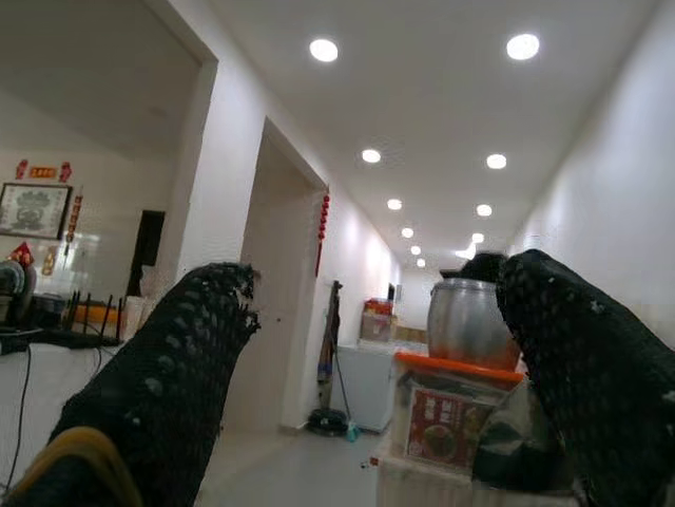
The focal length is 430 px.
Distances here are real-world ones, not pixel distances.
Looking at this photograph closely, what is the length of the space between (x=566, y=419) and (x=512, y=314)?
22mm

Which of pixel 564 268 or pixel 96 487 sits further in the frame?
pixel 564 268

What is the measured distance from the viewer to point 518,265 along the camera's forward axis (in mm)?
90

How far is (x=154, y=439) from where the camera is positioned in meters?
0.06

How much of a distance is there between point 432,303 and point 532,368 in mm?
901

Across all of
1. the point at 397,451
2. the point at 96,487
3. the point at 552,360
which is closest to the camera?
the point at 96,487

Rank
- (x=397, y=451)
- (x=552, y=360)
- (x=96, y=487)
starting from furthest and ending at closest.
(x=397, y=451) > (x=552, y=360) > (x=96, y=487)

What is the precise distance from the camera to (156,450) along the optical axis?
62 mm

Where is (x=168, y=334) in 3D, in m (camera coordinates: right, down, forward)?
(-0.027, 0.014, 0.069)

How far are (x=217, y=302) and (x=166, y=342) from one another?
15 mm

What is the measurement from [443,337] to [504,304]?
0.86m

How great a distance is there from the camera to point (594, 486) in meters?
0.07

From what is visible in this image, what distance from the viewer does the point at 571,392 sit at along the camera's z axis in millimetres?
73

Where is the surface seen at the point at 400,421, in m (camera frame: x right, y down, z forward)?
(0.126, 0.345, 0.856)

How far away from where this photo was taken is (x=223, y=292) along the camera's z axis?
8.4 centimetres

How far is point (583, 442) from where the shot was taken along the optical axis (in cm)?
7.0

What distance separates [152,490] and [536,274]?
7.6 centimetres

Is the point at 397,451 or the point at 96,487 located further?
the point at 397,451

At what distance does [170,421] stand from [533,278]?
0.231 feet

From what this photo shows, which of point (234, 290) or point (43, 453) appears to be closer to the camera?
point (43, 453)

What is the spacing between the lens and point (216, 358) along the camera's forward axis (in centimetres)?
7.3

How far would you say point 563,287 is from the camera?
0.08 metres

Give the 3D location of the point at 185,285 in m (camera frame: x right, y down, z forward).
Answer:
(-0.029, 0.007, 0.080)
